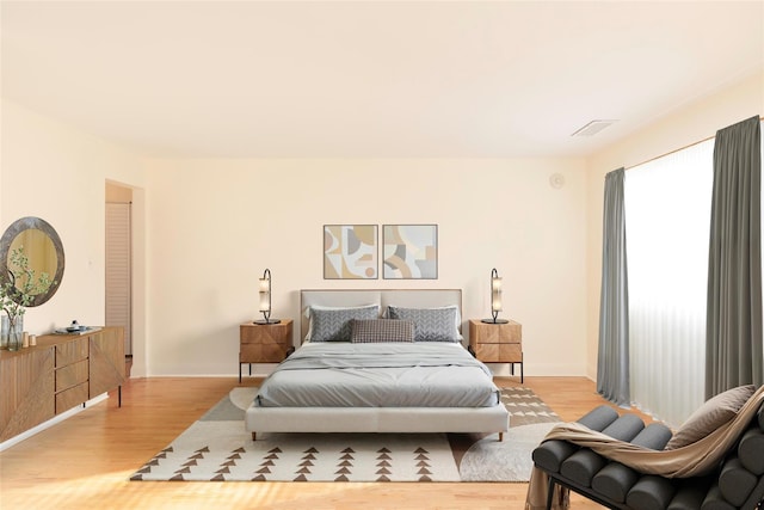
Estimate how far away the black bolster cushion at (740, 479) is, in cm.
219.9
